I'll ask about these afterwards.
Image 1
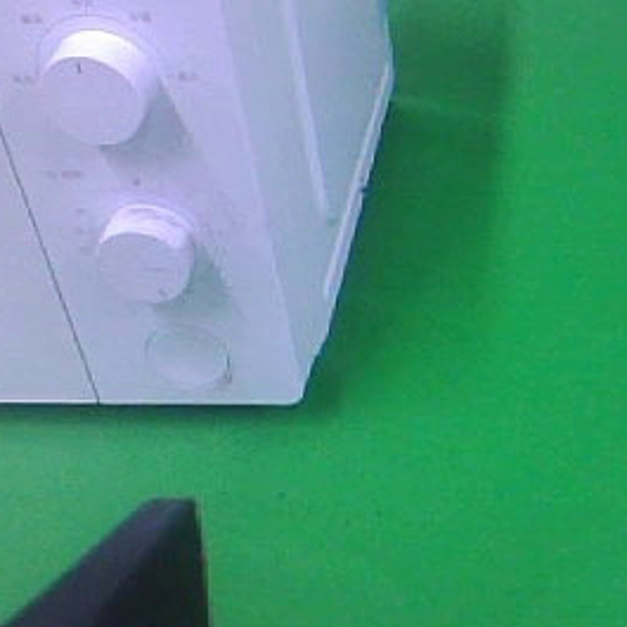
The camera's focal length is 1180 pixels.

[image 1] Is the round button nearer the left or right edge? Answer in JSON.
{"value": "left"}
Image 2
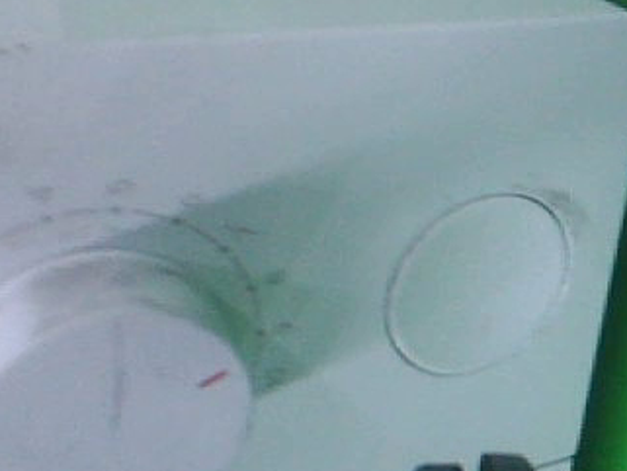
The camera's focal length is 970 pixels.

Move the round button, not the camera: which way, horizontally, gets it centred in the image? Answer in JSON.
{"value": "left"}
